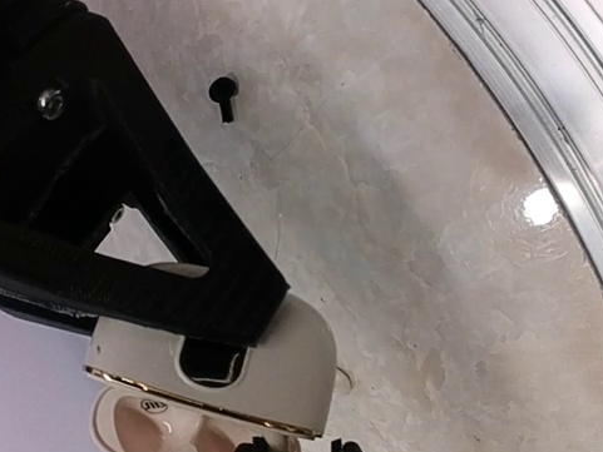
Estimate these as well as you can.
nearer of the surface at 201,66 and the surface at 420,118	The surface at 420,118.
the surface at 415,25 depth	188 millimetres.
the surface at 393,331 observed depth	254 millimetres.
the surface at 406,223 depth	227 millimetres.
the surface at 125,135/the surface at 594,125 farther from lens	The surface at 594,125.
